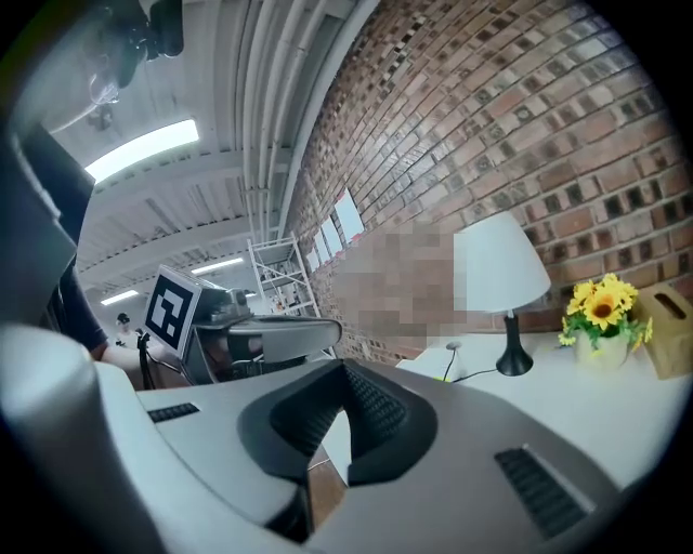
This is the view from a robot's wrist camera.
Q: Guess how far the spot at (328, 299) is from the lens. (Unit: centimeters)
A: About 164.2 centimeters from the camera.
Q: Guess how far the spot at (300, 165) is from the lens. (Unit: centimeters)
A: About 140.7 centimeters from the camera.
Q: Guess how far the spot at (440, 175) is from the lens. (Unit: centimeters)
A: About 45.8 centimeters from the camera.
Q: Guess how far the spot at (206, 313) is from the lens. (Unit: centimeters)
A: About 11.7 centimeters from the camera.
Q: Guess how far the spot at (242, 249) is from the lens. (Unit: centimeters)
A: About 350.2 centimeters from the camera.
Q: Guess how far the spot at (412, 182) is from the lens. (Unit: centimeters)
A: About 55.9 centimeters from the camera.
